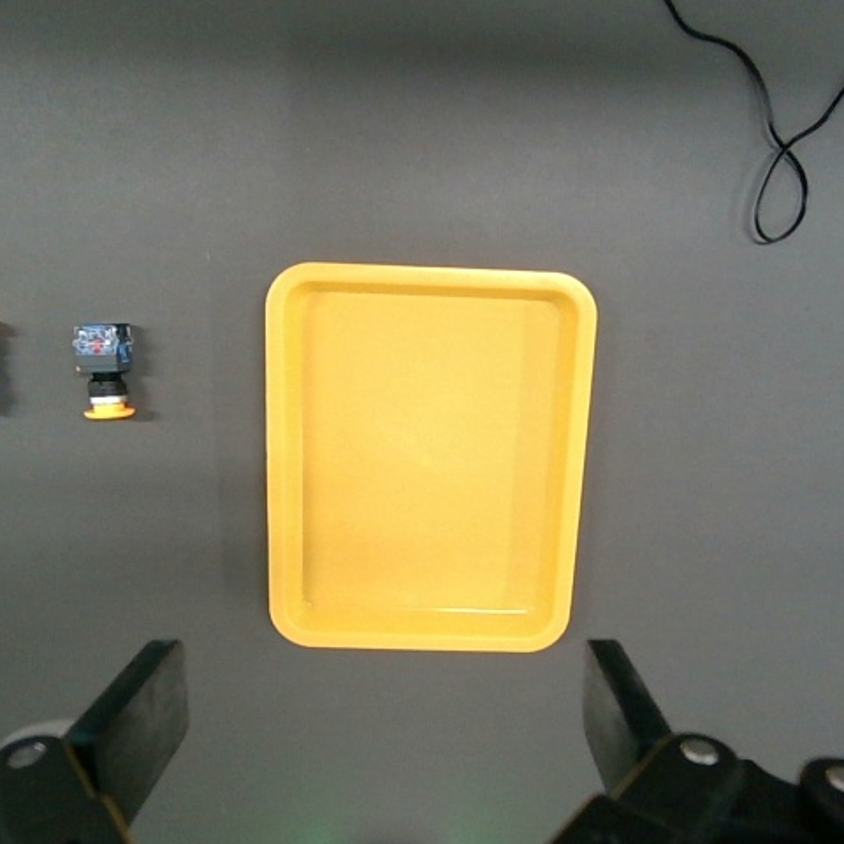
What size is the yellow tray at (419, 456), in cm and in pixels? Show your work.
Physical size ≈ 33.7 cm
Edges: (423, 650), (432, 267)
Size in the image = √((432 - 423)² + (650 - 267)²) = 383 px
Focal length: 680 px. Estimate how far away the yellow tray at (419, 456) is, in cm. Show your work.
Depth = focal length · physical size / size in the image = 680 · 33.7 / 383 = 59.8 cm
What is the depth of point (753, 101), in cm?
54.2
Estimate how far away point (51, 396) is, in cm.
58.7
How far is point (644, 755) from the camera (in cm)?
11.1
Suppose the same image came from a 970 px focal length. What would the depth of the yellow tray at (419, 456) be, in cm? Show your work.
Depth = focal length · physical size / size in the image = 970 · 33.7 / 383 = 85.3 cm
